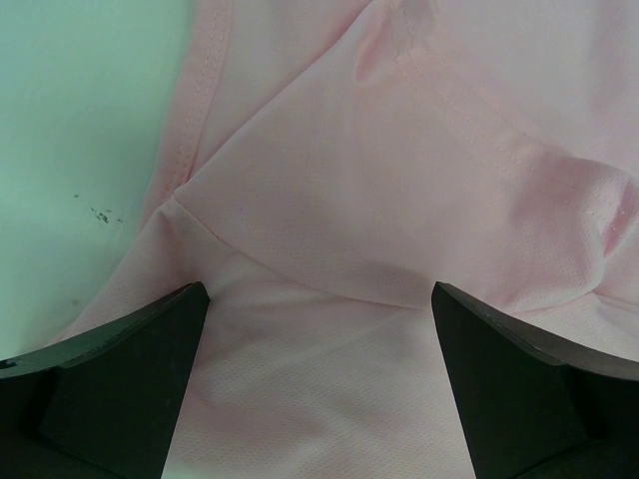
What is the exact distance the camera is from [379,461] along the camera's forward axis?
150mm

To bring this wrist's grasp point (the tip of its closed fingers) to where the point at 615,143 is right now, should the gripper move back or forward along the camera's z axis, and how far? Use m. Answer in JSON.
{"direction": "forward", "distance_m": 0.022}

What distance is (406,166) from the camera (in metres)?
0.158

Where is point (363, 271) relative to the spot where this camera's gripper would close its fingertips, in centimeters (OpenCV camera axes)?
(1.8, -0.7, 0.3)

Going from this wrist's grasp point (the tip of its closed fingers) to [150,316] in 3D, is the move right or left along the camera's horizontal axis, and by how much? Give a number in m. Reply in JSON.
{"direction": "left", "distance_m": 0.045}

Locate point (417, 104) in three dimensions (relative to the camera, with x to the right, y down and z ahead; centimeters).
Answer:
(3.9, -5.8, 16.0)

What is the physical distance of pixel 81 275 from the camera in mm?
137

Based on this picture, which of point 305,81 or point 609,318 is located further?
point 609,318

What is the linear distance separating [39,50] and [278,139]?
0.089 m

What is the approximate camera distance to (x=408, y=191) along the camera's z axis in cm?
15.7

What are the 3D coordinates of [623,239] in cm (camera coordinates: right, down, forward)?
(13.0, -0.3, 16.8)

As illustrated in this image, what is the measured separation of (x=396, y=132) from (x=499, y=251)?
66mm

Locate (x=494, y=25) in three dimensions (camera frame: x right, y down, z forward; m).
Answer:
(0.073, -0.093, 0.164)

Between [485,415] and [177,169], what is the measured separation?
12.8cm

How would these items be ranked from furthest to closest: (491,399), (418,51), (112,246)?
1. (418,51)
2. (112,246)
3. (491,399)

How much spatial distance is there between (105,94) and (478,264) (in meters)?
0.158

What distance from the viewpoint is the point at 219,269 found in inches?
5.76

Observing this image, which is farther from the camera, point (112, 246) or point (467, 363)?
point (112, 246)

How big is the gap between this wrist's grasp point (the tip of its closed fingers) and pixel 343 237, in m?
0.023

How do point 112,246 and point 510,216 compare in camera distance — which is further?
point 510,216

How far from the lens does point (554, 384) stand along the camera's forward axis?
0.072m

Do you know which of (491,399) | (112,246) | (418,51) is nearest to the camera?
(491,399)

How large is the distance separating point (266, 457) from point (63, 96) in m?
0.149

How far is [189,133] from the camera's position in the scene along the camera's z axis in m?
0.144

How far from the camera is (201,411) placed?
0.465 ft

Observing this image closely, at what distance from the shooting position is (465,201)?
0.162m
